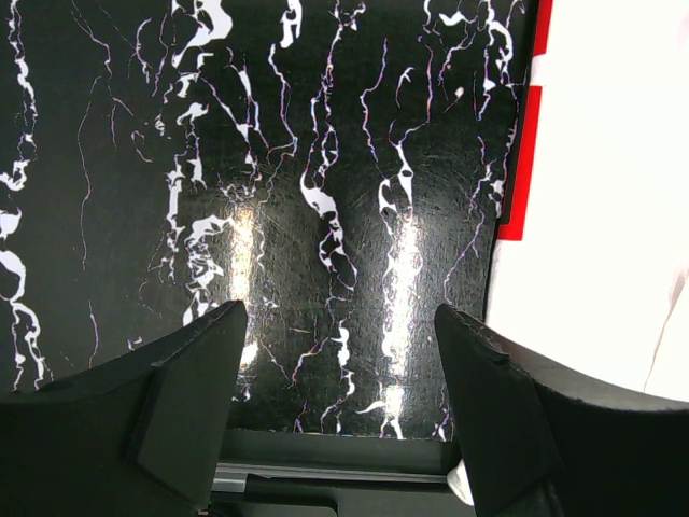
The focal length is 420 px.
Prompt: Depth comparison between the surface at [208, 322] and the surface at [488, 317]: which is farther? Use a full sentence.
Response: Checking the surface at [208, 322] against the surface at [488, 317], the farther from the camera turns out to be the surface at [488, 317].

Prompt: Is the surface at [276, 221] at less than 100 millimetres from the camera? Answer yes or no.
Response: no

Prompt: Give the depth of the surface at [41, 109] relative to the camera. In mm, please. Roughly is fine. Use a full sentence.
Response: In camera coordinates, the surface at [41, 109] has a depth of 279 millimetres.

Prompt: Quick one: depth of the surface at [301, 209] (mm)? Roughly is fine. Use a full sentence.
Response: The camera's distance to the surface at [301, 209] comes out to 295 millimetres.

